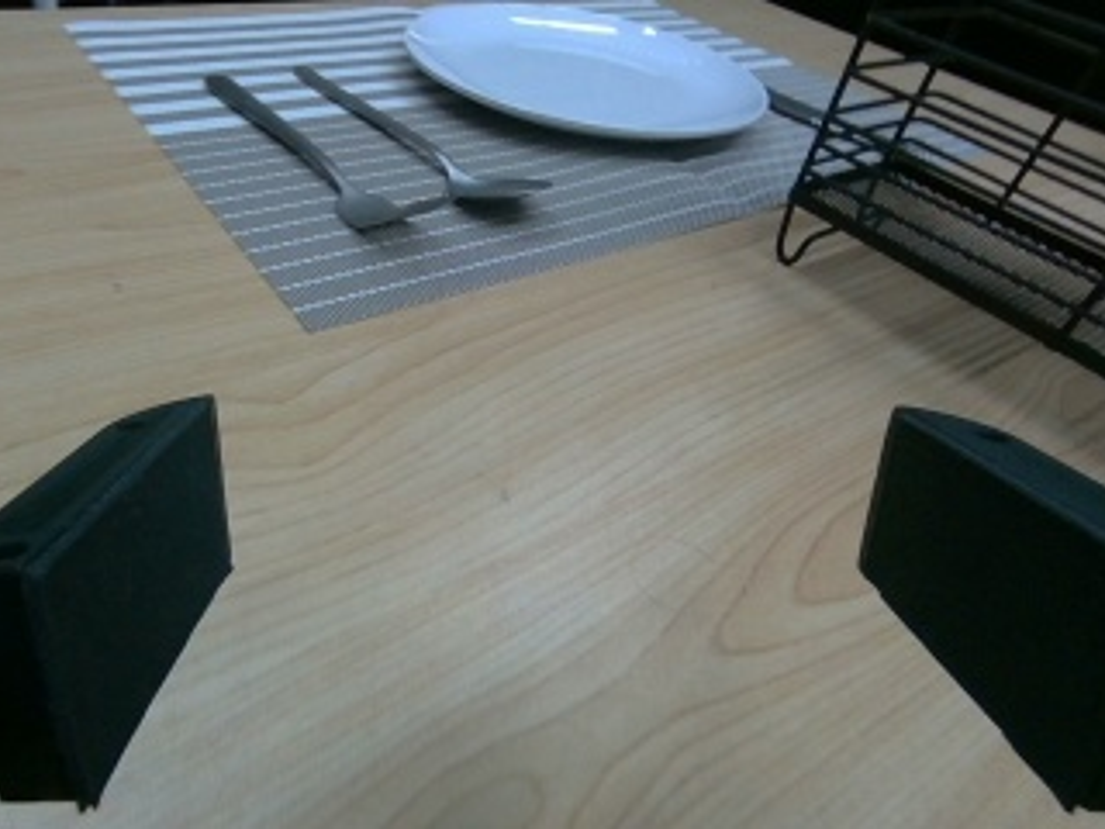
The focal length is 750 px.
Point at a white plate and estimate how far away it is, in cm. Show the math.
Pixel: (581, 70)
Opposite edges: (405, 39), (765, 104)
Apparent size = sqrt((765 - 405)^2 + (104 - 39)^2) = 366 px
Actual size: about 19.4 cm
Depth = focal length * actual size / apparent size = 750 * 19.4 / 366 = 39.8 cm
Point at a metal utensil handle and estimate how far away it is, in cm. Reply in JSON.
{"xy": [226, 88], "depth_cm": 35.4}
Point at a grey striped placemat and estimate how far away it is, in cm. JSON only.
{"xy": [640, 191], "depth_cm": 33.3}
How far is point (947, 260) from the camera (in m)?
0.325
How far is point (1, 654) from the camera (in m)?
0.062
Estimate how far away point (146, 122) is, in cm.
32.3
